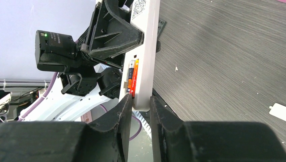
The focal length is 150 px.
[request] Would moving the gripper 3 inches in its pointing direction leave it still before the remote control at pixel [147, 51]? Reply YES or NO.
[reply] NO.
